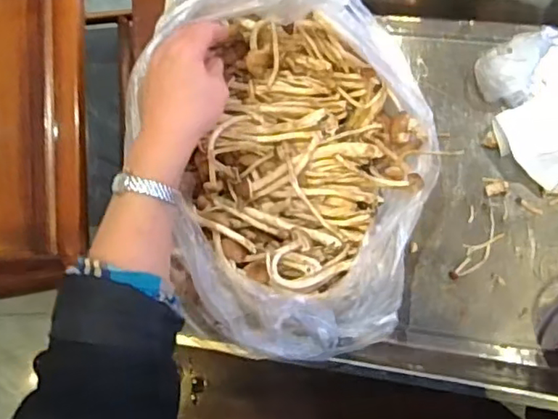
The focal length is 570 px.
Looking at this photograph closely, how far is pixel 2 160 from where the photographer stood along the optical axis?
102.4 cm

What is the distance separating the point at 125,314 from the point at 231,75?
0.292 metres

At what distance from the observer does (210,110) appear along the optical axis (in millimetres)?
447

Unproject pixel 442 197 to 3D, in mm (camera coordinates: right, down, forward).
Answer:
(170, -13, 588)

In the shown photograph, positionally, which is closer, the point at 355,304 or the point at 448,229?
the point at 355,304

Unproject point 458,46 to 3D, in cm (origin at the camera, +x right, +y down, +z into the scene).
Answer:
(18.7, -17.0, 59.1)

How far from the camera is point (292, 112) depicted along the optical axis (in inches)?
22.05

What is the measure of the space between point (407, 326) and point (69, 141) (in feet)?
2.260

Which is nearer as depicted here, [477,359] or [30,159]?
[477,359]

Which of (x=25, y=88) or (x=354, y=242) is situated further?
(x=25, y=88)

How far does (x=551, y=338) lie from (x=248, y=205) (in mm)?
329

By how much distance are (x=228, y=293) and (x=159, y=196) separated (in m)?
0.117

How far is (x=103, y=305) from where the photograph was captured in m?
0.367

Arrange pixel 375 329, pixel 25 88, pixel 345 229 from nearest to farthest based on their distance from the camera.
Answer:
pixel 375 329, pixel 345 229, pixel 25 88

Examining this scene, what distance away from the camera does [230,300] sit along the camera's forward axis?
484 mm

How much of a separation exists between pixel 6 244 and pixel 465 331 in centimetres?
80.6

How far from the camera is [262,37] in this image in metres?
0.551

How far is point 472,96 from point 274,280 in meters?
0.287

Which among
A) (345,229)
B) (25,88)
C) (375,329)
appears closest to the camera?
(375,329)

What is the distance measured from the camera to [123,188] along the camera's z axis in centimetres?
40.9

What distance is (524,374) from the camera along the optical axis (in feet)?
1.840

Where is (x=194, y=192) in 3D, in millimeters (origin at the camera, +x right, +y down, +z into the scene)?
(-81, -16, 557)

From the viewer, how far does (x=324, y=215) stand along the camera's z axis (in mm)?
534
